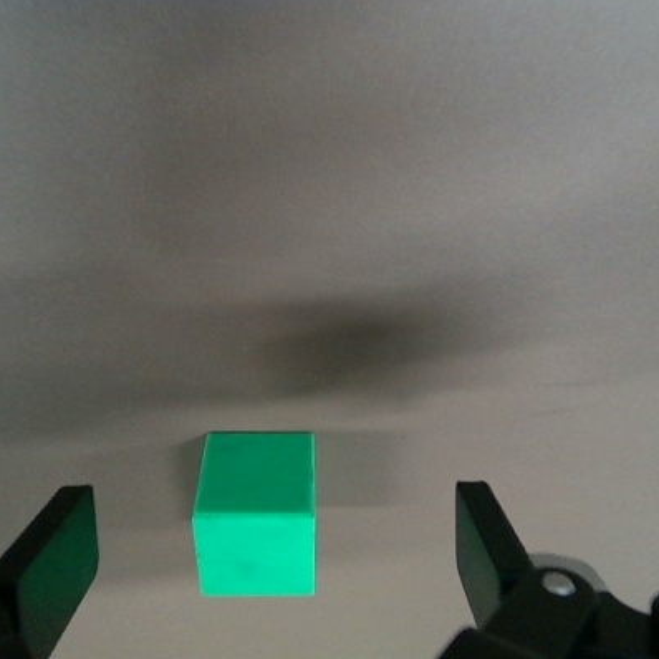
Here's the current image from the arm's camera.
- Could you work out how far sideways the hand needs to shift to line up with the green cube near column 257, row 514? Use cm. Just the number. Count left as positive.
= 0.7
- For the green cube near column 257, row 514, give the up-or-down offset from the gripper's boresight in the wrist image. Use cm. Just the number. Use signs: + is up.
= -1.4
